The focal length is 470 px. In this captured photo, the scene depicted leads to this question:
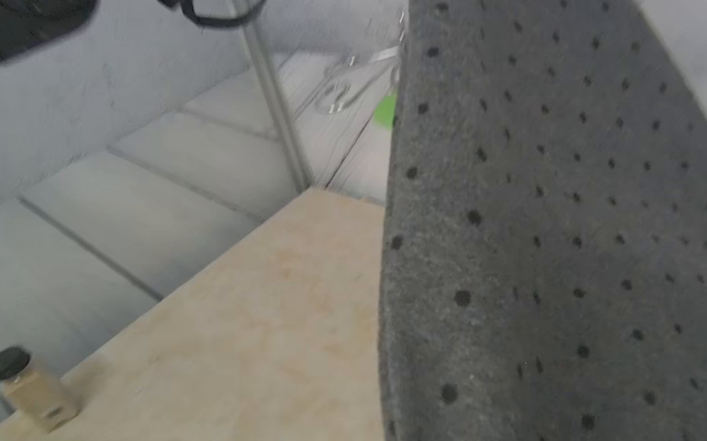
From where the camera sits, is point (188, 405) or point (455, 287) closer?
point (455, 287)

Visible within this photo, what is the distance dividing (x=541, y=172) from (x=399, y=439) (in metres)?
0.088

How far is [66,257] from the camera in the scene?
0.753 meters

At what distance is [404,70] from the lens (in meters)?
0.132

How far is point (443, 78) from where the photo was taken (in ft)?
0.432

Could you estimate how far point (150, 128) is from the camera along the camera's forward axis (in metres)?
0.807

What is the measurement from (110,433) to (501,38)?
63.1cm

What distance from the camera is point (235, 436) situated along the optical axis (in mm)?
547

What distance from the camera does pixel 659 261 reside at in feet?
0.510

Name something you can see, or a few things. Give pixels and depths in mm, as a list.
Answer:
- black cap (10, 363): 595 mm

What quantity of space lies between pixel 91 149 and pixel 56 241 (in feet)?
0.428

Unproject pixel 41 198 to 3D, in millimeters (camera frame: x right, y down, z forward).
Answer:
(-413, -24, 726)

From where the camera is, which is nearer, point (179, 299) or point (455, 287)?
point (455, 287)

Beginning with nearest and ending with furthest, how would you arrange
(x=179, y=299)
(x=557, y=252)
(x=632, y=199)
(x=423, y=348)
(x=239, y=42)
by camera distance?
(x=423, y=348), (x=557, y=252), (x=632, y=199), (x=179, y=299), (x=239, y=42)

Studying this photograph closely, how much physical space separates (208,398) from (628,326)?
1.828ft

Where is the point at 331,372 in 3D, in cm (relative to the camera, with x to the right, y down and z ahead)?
(-2.2, 17.6, 57.8)

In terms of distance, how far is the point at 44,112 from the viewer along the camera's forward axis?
0.713m

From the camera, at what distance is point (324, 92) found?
33.94 inches
